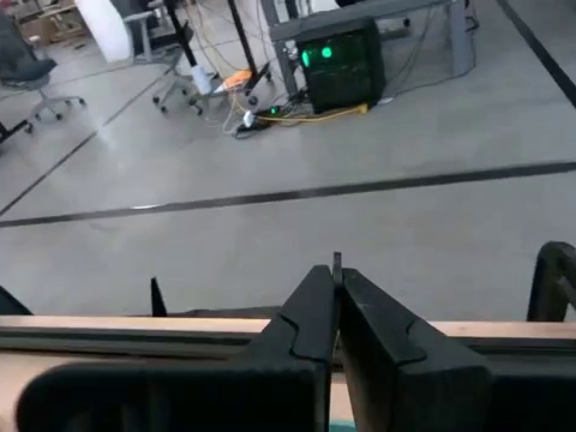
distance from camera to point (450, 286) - 131 centimetres.
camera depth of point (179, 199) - 230 centimetres.
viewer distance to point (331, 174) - 207 centimetres.
